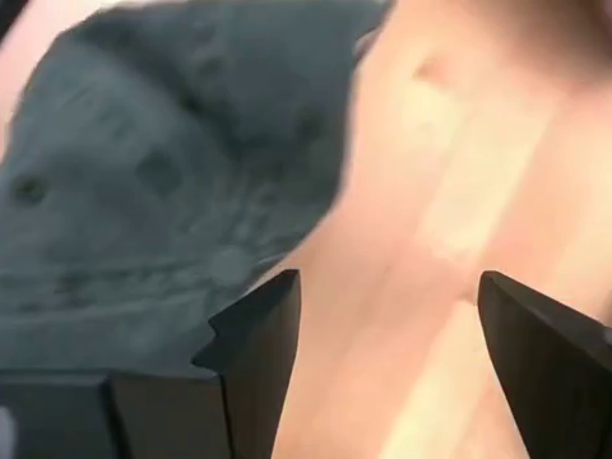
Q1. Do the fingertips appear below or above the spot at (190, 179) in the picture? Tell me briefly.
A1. The fingertips appear below the spot at (190, 179) in the picture.

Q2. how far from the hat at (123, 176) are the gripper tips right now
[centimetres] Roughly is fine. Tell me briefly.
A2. Distance from the fingertips to the hat at (123, 176): 9 centimetres.

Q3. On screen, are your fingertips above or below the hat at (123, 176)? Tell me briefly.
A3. The fingertips appear below the hat at (123, 176) in the camera image.

